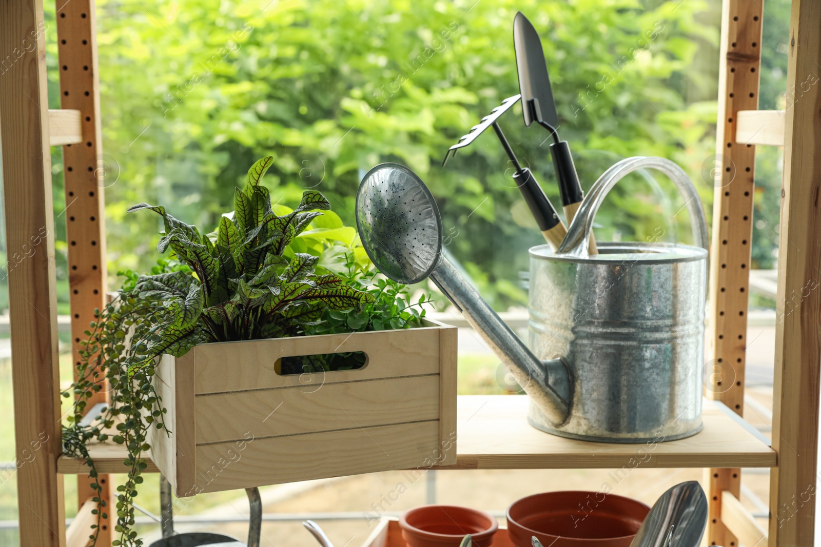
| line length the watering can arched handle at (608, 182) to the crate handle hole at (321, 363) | 37.7 centimetres |
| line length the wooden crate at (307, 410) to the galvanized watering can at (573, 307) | 33.7 centimetres |
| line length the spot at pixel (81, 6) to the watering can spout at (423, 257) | 56.7 centimetres |
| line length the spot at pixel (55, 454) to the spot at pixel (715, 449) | 73.7 centimetres |
